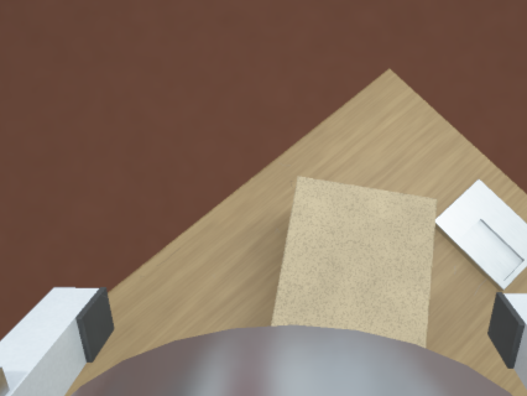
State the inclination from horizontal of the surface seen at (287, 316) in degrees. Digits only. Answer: 0
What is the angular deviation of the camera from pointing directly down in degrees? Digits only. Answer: 21
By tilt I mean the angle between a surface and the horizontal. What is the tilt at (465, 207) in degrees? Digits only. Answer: 0
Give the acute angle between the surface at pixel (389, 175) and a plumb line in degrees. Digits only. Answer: 90
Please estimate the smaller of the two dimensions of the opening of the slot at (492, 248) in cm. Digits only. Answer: 3
